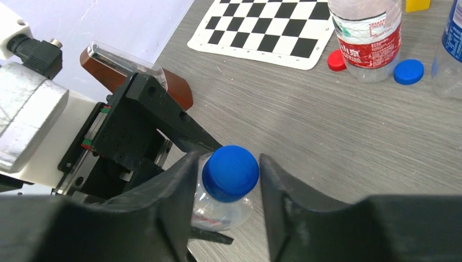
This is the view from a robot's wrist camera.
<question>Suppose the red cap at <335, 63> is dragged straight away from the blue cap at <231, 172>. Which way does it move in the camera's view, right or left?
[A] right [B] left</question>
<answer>A</answer>
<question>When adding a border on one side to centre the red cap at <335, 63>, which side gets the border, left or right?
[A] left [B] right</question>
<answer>B</answer>
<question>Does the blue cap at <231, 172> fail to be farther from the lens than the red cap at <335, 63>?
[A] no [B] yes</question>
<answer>B</answer>
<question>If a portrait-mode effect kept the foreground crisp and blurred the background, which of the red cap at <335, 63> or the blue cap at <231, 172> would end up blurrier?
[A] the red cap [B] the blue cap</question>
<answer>A</answer>
